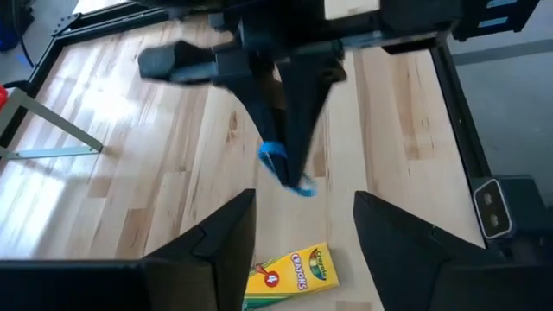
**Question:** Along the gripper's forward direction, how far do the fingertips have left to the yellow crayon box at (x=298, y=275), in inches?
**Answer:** Approx. 4.6 inches.

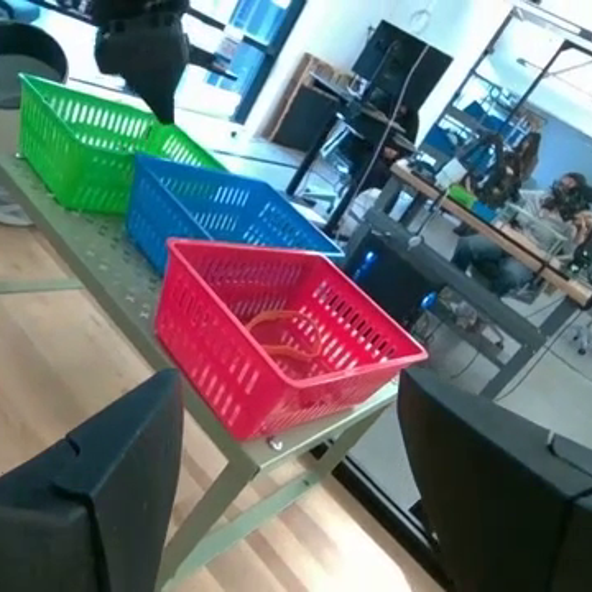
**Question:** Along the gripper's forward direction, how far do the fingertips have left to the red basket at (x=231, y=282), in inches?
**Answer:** Approx. 8.9 inches.

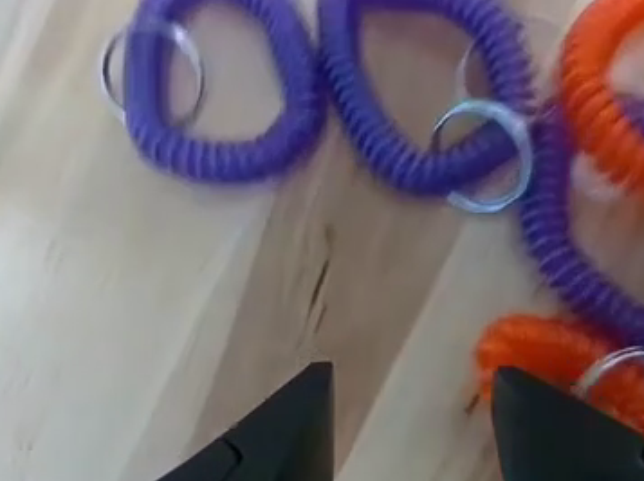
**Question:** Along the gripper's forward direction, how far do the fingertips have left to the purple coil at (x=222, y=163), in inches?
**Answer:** Approx. 1.4 inches.

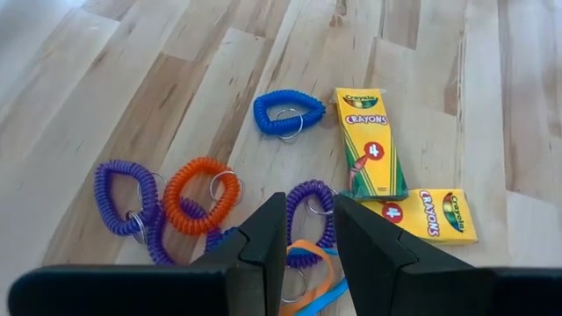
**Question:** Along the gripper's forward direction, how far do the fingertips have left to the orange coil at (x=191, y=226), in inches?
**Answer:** Approx. 2.0 inches.

